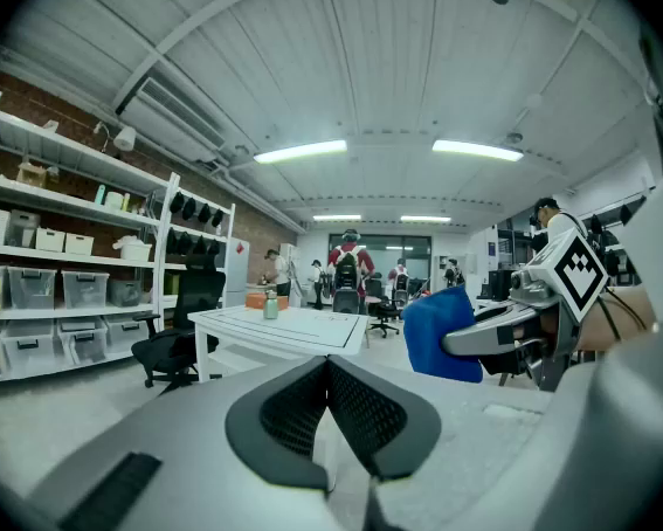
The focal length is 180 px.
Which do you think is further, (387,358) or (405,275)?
(405,275)

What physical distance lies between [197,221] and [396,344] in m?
3.77

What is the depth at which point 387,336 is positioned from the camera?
3.01 meters

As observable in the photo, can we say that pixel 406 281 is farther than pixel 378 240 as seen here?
No

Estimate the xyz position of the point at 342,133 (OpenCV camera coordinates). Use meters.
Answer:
(0.148, -1.773, 2.071)

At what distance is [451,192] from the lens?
3185mm

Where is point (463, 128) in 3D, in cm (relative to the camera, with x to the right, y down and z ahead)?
(164.1, -170.3, 157.6)

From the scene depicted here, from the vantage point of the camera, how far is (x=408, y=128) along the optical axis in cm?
181.6

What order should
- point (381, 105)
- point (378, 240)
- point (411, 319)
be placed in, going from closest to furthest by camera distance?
point (411, 319) < point (381, 105) < point (378, 240)

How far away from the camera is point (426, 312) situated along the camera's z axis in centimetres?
20.1

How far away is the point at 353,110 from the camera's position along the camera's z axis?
5.461 feet

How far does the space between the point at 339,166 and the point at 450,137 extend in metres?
1.79

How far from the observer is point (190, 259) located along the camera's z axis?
1.30m

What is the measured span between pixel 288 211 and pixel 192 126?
3434 mm

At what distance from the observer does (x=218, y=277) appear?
4.205 ft

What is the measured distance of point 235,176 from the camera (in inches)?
122.89

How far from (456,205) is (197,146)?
503.4 cm

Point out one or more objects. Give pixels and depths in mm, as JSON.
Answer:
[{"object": "container", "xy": [271, 305], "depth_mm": 852}, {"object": "cloth", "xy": [440, 333], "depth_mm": 182}, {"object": "table", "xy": [295, 326], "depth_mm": 749}]
